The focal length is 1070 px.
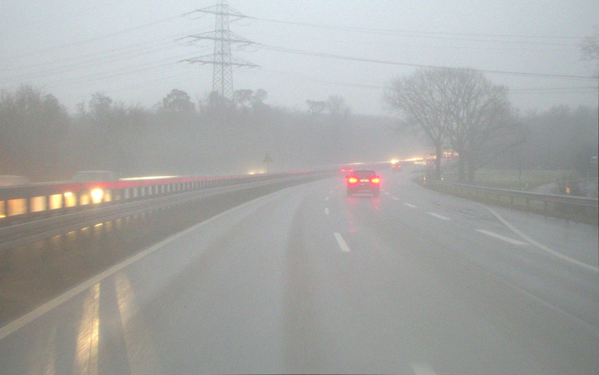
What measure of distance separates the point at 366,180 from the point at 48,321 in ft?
167

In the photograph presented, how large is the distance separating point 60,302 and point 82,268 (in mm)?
3738

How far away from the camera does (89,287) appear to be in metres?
13.7

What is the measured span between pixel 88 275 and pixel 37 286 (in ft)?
5.46

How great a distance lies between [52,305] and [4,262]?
5.89 m

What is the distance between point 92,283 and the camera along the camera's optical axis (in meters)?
13.9

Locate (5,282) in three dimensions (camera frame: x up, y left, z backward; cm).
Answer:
(-127, 375, -1374)

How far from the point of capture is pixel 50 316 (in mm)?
11119

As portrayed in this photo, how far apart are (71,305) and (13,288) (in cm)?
161

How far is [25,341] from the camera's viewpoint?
9406mm

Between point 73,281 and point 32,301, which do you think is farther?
point 73,281

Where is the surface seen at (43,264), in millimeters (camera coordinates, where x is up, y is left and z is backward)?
(-1238, 3901, -16418)

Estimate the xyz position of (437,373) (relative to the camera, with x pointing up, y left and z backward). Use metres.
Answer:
(-1.42, -1.06, -8.06)

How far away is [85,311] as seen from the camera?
11561 millimetres

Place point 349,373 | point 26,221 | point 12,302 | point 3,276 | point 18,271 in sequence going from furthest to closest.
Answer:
point 26,221 > point 18,271 > point 3,276 > point 12,302 > point 349,373

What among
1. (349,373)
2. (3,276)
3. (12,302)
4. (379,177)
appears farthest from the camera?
(379,177)

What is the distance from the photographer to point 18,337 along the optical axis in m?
9.61

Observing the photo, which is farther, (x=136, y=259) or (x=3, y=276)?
(x=136, y=259)

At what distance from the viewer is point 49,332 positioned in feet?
33.5

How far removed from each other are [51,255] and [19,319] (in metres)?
7.38

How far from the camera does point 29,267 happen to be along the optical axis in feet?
51.7

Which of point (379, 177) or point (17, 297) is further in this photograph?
point (379, 177)

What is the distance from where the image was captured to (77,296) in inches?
505
